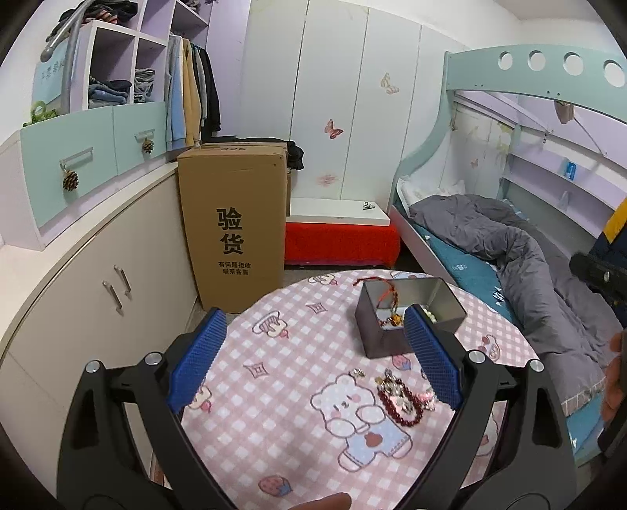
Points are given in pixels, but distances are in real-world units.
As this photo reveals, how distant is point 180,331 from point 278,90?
1452mm

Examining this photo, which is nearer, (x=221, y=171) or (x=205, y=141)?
(x=221, y=171)

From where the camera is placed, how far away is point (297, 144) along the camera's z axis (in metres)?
1.49

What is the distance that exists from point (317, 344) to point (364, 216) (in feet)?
4.09

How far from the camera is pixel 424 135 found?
4.925 feet

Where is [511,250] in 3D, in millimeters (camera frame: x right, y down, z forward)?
(973, 38, 912)

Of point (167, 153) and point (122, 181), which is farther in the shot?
point (167, 153)

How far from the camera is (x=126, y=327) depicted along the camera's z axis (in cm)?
51.4

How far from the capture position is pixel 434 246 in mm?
1183

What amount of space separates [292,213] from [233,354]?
3.926 feet

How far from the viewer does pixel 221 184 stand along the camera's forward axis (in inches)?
34.08

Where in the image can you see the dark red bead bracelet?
(404, 408)

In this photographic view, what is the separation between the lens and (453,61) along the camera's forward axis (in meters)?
1.11

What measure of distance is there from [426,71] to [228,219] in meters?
1.61

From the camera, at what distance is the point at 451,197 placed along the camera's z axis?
4.822 ft

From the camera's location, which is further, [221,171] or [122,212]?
[221,171]

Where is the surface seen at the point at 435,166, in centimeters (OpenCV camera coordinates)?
(91.3, -57.6, 162.1)

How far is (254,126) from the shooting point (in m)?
1.39
